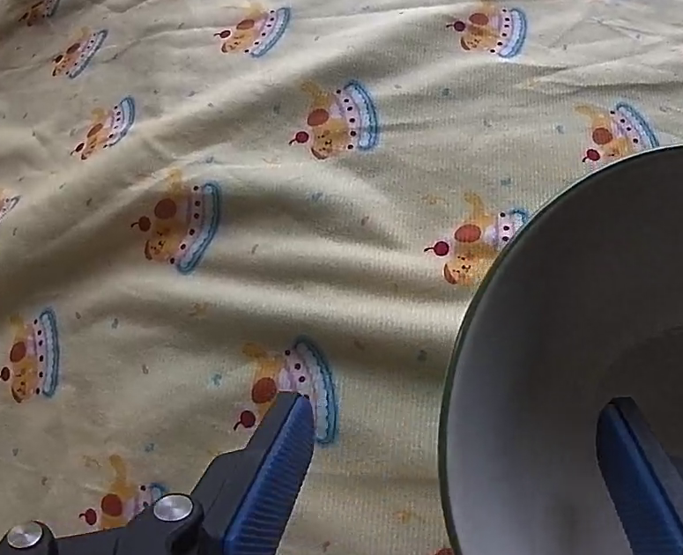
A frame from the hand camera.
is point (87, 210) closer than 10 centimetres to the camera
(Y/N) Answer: N
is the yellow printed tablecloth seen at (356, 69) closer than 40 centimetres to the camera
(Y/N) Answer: Y
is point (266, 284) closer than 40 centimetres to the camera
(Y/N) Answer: Y
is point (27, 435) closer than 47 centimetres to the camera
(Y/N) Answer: Y
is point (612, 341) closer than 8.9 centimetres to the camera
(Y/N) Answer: N
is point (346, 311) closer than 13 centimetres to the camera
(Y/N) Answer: N
